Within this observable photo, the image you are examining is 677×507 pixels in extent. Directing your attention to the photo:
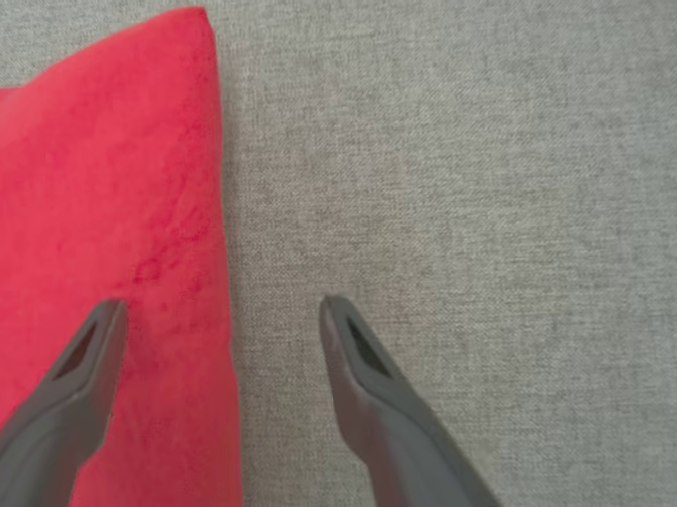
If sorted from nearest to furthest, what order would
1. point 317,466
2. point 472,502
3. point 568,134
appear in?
point 472,502 → point 317,466 → point 568,134

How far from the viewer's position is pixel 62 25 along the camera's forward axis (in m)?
0.160

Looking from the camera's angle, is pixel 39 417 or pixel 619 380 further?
pixel 619 380

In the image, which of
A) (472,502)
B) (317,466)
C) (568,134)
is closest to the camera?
(472,502)

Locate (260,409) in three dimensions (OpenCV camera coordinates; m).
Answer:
(-0.022, 0.045, 0.135)

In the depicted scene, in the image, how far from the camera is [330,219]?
0.480ft

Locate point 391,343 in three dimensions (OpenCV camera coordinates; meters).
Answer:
(0.014, 0.025, 0.140)

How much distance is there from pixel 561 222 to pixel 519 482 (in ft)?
0.234

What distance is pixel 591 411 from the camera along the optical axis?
13.9 cm

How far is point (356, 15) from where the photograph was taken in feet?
0.531

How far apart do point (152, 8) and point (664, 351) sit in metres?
0.183

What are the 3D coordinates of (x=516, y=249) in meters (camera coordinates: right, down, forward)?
(0.048, -0.001, 0.146)

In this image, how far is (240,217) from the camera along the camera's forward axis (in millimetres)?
146

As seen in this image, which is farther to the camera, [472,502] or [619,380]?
[619,380]

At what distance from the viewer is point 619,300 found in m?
0.145

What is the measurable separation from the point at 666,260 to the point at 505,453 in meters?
0.067

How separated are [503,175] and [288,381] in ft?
0.274

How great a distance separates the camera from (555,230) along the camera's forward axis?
0.148 meters

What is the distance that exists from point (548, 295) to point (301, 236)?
0.069 meters

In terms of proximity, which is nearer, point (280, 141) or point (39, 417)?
point (39, 417)

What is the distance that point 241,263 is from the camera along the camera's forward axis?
14.3cm

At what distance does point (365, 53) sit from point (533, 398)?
0.111m

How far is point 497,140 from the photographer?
0.501 ft
